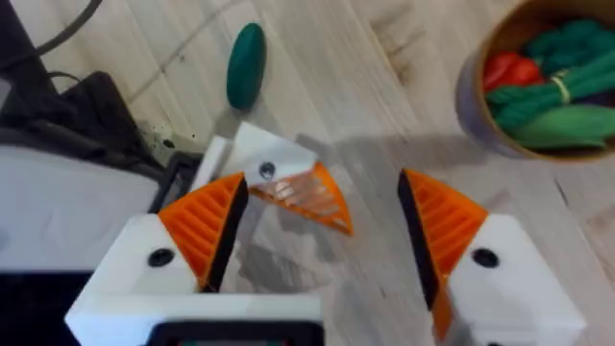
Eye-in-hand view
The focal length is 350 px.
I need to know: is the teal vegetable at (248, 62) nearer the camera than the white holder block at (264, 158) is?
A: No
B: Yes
A

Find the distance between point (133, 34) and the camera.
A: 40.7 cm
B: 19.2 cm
A

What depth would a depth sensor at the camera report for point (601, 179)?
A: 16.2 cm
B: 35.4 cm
B

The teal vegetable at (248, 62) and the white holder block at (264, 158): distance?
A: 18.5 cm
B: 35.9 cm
A

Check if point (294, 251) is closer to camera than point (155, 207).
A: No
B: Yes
A

